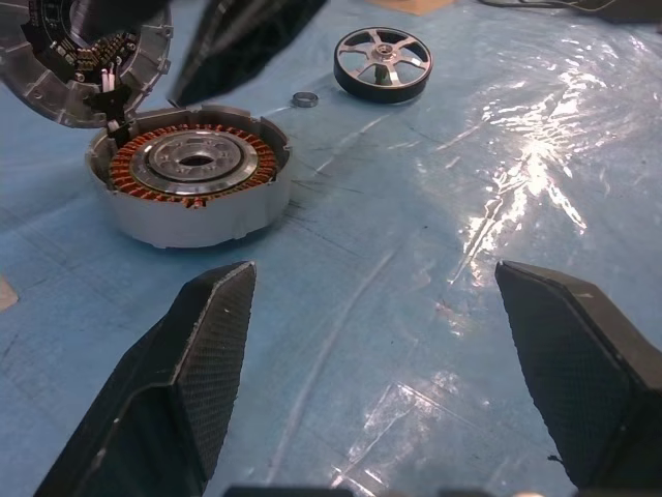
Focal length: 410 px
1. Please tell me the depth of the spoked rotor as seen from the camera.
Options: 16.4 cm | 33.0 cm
33.0 cm
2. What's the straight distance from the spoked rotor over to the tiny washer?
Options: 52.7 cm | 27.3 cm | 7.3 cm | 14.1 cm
7.3 cm
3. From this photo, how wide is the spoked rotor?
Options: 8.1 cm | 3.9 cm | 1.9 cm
8.1 cm
